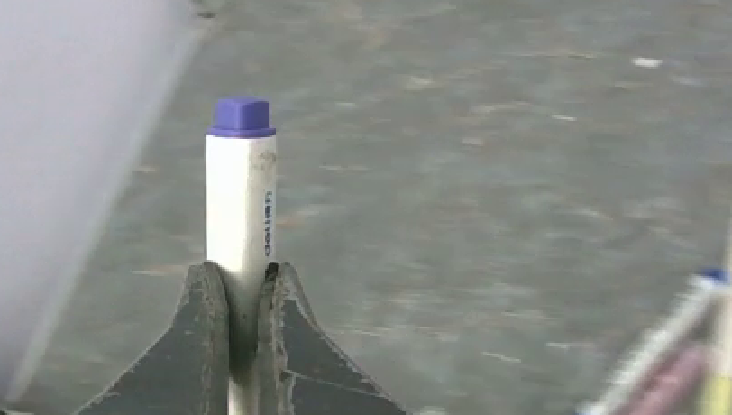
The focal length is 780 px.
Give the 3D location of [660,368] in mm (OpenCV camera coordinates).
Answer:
(134, 75, 384)

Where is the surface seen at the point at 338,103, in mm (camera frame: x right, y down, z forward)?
(-24, -82, 615)

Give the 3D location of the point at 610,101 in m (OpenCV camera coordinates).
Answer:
(0.141, -0.062, 0.480)

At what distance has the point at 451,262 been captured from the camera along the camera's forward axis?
482 millimetres

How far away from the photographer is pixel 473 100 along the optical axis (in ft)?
1.772

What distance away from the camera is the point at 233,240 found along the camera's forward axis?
136 mm

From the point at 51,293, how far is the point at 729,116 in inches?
23.22

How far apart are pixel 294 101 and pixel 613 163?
11.07 inches

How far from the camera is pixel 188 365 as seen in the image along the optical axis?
0.093 meters

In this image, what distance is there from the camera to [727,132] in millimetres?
432

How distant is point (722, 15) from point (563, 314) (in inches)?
7.74

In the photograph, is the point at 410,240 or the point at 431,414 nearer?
the point at 431,414

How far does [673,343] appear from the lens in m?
0.386

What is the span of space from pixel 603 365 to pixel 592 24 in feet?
0.744

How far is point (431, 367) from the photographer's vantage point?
45.3 cm

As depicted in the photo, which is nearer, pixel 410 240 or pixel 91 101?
pixel 410 240

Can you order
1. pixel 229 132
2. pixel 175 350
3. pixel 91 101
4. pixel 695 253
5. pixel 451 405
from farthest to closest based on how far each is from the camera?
pixel 91 101 → pixel 451 405 → pixel 695 253 → pixel 229 132 → pixel 175 350

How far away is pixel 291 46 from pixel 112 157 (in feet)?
0.824

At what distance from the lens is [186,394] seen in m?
0.084

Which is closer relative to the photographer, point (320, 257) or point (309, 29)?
point (320, 257)

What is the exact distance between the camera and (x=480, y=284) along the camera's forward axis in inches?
18.29

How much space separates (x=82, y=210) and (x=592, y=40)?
1.706ft

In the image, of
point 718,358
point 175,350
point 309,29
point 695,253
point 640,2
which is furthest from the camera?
point 309,29
